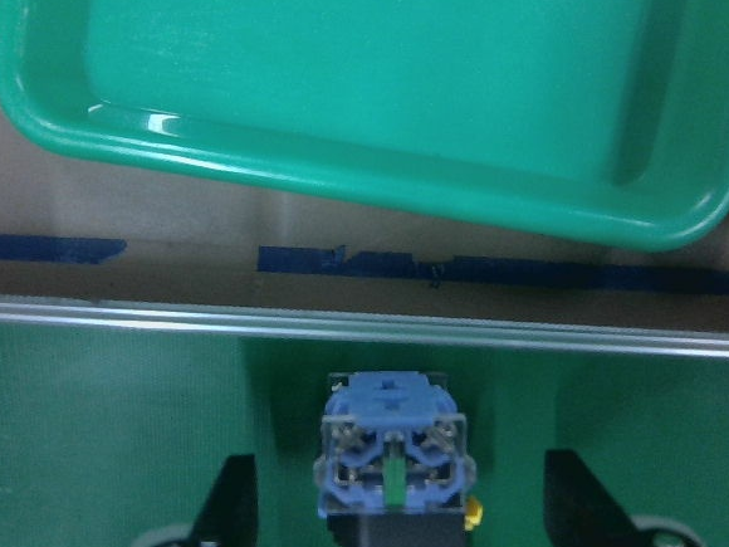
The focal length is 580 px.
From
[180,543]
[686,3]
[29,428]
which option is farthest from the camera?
[686,3]

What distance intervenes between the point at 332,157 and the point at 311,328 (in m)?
0.07

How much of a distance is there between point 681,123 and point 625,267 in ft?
0.18

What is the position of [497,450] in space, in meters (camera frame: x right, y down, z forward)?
(0.037, 0.049, 0.163)

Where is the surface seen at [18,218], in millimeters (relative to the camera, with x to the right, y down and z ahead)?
(-131, -21, 218)

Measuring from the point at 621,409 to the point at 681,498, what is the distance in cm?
3.3

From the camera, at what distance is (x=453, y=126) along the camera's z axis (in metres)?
0.21

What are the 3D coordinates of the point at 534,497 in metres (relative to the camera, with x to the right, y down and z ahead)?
(0.048, 0.063, 0.166)

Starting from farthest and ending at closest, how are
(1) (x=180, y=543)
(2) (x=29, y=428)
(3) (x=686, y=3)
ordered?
(3) (x=686, y=3) > (2) (x=29, y=428) > (1) (x=180, y=543)

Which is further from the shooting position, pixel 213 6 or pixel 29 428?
pixel 213 6

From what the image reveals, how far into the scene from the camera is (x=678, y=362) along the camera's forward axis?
0.529 ft

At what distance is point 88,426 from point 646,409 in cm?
15.3

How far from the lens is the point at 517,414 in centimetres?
16.2

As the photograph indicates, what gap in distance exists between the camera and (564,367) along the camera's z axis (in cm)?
16.1

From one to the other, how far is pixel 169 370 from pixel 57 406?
0.106ft

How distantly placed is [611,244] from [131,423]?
0.519 ft

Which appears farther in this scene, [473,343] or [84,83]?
[84,83]

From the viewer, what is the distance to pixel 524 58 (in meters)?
0.21

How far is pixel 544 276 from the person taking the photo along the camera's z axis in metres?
0.23

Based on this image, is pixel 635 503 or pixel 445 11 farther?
pixel 445 11

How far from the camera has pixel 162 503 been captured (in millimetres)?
161

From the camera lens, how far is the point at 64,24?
19.8 cm

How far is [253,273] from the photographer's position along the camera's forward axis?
0.732ft
